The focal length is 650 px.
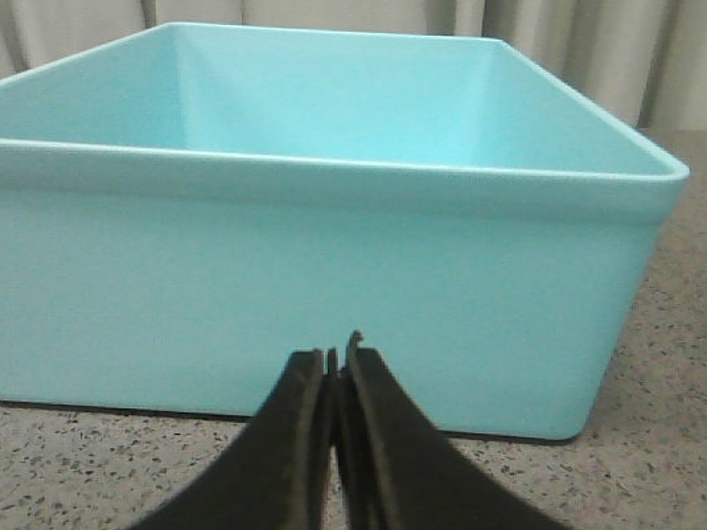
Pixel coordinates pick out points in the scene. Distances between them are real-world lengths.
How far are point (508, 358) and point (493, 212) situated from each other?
0.179 feet

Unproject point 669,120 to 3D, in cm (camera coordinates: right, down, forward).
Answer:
(33.2, -15.2, 69.3)

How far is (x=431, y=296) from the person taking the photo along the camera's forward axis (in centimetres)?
20.1

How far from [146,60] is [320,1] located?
0.267 m

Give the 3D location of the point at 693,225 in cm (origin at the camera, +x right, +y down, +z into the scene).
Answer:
(21.9, -2.6, 42.8)

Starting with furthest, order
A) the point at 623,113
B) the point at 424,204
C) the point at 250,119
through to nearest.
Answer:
the point at 623,113
the point at 250,119
the point at 424,204

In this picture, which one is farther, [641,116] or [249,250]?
[641,116]

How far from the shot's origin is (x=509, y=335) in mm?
209

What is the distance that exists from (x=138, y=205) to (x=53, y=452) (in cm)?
9.1

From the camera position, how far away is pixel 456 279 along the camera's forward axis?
7.79 inches

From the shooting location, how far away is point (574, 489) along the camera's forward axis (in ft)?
0.700

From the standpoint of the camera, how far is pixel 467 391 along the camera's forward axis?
22.1cm

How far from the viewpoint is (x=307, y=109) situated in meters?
0.472

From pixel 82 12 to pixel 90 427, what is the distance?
494 millimetres

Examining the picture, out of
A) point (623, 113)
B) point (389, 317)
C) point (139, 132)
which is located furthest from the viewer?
point (623, 113)

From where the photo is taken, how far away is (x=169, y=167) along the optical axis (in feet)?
0.591

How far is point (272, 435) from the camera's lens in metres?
0.087

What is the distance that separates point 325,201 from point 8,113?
14.3 centimetres

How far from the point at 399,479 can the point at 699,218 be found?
0.434 metres

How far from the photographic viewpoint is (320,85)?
0.464 meters

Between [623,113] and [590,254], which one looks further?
[623,113]

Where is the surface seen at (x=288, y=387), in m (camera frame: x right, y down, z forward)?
(-0.010, 0.020, 0.105)

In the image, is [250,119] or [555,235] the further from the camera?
[250,119]
